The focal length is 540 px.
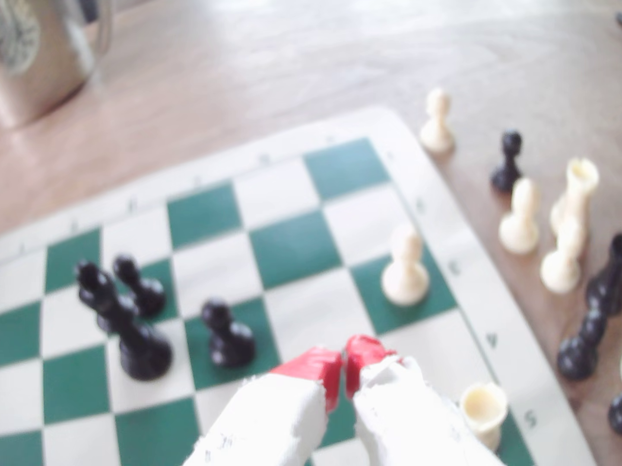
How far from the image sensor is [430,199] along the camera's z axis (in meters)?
0.24

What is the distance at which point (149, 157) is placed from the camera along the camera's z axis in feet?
0.94

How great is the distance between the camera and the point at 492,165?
0.25m

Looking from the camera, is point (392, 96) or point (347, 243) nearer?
point (347, 243)

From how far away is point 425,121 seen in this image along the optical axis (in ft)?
0.91

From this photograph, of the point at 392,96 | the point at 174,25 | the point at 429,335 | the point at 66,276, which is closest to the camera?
the point at 429,335

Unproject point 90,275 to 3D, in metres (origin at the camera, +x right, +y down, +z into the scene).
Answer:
(-0.074, 0.014, 0.167)

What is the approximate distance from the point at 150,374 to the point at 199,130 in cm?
15.4

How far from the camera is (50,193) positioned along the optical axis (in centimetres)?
28.3

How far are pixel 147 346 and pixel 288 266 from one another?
2.70 inches

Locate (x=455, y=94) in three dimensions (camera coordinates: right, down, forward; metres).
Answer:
(0.084, -0.081, 0.291)

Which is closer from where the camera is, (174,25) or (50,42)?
(50,42)

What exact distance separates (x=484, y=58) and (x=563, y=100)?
0.06m

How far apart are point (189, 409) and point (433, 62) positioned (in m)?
0.25

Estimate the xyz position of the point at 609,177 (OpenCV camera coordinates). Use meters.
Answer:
(0.156, -0.030, 0.235)

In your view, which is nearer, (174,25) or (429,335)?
(429,335)

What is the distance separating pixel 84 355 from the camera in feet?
0.68

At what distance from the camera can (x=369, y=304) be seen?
206 millimetres

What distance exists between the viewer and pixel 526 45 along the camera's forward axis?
322mm

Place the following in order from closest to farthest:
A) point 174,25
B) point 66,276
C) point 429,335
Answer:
1. point 429,335
2. point 66,276
3. point 174,25

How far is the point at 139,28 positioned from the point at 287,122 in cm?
22.4

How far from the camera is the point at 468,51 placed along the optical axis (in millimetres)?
320

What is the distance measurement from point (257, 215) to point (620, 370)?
0.579ft
